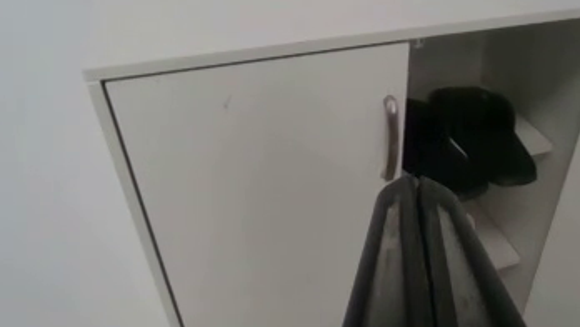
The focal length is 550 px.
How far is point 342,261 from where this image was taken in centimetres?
64.2

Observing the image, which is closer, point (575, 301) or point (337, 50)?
point (337, 50)

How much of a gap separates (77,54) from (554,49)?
60.9 cm

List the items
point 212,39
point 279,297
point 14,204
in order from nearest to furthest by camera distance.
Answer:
point 212,39
point 279,297
point 14,204

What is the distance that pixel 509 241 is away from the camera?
89.9cm

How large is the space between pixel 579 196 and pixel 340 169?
13.95 inches

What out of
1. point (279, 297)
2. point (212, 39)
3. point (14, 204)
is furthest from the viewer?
point (14, 204)

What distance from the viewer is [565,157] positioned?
0.703m

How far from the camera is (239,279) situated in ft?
2.016

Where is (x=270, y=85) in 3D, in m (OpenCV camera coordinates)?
(-0.014, -0.067, 0.496)

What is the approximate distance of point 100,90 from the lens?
18.05 inches

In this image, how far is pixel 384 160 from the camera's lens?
57.4 centimetres

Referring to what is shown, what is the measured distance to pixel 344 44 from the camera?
49.0cm

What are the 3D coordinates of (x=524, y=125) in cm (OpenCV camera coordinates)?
(34.7, -5.7, 78.1)

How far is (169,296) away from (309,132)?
23.0 cm

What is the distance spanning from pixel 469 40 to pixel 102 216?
0.641 metres

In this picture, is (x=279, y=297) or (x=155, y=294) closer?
(x=279, y=297)

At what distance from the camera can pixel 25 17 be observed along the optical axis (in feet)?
2.410

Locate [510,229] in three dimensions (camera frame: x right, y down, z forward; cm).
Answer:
(37.5, 11.0, 88.4)

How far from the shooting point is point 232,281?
614mm

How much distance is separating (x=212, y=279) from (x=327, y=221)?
0.139m

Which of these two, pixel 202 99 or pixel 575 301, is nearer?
pixel 202 99

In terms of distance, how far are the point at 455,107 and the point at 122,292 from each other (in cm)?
64.9
